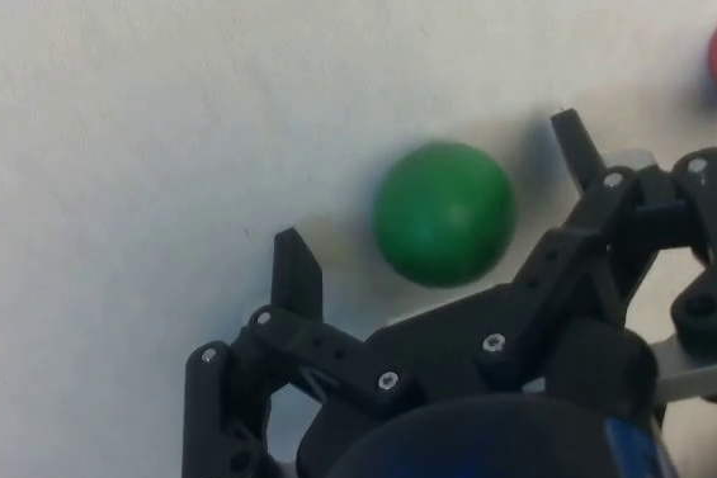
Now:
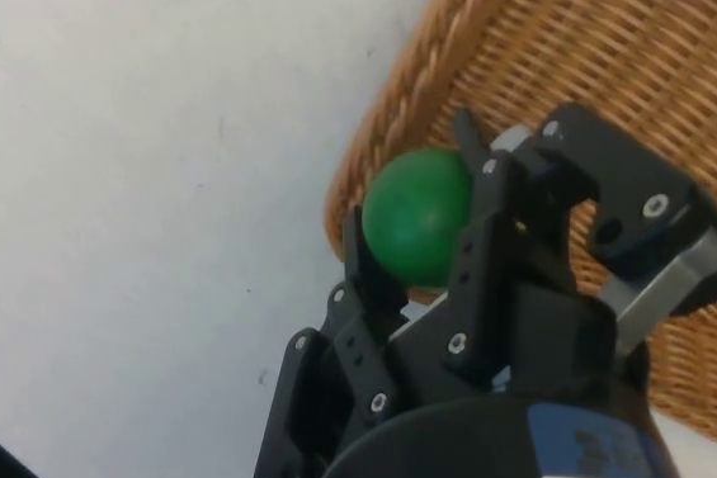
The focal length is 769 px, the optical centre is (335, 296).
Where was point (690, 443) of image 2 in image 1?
out of view
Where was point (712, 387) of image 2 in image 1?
out of view
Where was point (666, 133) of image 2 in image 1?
out of view
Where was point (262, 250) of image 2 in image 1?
out of view
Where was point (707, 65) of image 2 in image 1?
out of view
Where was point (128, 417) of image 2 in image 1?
out of view
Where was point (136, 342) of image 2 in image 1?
out of view
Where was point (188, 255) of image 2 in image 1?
out of view
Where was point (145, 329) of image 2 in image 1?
out of view
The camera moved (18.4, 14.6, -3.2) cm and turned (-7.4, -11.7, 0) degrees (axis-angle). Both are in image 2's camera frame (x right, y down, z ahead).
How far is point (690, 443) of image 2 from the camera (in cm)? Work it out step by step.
Match in image 1: out of view, so can't triangulate
Depth by eye ≈ 46.3 cm
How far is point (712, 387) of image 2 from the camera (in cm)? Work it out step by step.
Match in image 1: out of view, so can't triangulate
Depth by eye ≈ 37.6 cm
